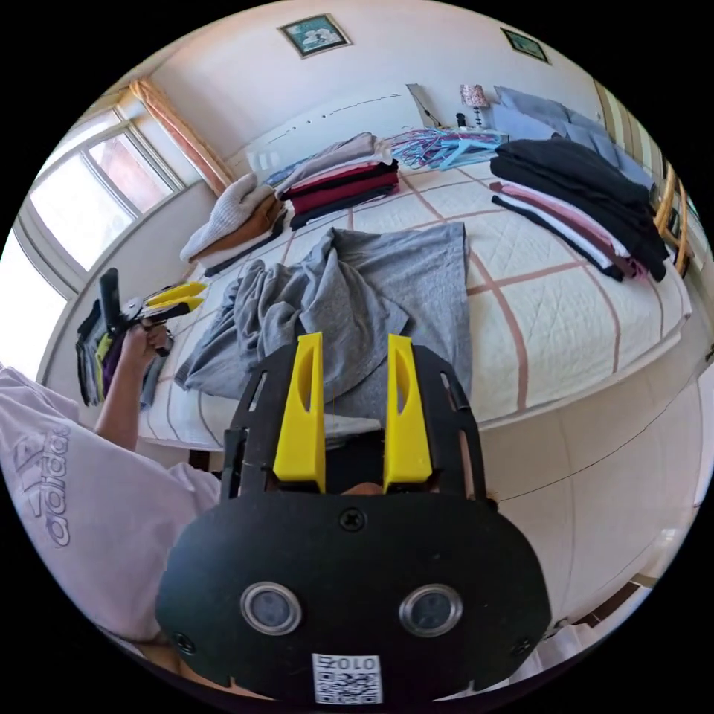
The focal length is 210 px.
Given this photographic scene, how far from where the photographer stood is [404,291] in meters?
0.252

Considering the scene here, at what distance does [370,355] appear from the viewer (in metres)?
0.235

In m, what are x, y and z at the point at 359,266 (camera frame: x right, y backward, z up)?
(0.003, -0.285, 0.141)

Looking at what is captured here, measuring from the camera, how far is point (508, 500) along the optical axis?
1.545 feet

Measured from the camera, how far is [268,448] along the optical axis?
6.5 cm

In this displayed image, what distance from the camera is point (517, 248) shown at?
0.223 meters

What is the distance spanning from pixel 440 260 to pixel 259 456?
293 millimetres

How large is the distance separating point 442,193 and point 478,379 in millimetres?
435

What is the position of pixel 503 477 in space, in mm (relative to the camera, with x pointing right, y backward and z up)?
(464, -509, -360)

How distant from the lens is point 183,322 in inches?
22.04

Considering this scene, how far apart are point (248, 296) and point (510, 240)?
42.3 centimetres

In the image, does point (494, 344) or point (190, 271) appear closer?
point (494, 344)

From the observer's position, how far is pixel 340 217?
0.439 meters

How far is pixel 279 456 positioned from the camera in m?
0.063

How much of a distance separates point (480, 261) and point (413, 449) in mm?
281

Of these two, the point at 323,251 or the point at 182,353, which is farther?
the point at 182,353

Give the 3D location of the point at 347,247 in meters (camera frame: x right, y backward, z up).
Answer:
(-0.016, -0.322, 0.197)

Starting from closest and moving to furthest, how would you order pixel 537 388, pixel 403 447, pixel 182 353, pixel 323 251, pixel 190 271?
pixel 403 447, pixel 537 388, pixel 323 251, pixel 182 353, pixel 190 271

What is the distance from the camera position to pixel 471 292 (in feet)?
0.731

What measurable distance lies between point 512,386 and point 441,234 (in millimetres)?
233

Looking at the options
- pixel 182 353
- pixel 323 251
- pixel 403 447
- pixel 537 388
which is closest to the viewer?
pixel 403 447

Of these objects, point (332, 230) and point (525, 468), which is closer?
point (332, 230)

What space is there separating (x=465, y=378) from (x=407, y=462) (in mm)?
168
